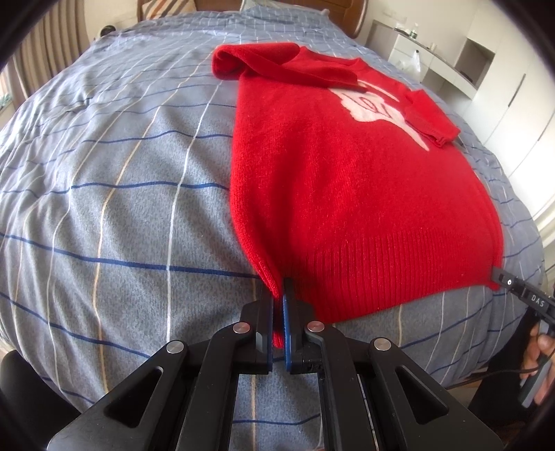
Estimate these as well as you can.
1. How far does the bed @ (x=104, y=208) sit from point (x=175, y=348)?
Approx. 103 mm
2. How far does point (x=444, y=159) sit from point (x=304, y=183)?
Approx. 210 mm
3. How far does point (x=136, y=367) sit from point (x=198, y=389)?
Approx. 75 mm
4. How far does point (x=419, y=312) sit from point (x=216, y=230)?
Approx. 144 mm
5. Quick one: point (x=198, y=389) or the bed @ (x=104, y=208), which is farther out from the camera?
The bed @ (x=104, y=208)
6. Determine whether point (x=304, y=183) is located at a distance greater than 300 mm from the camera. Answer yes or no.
No
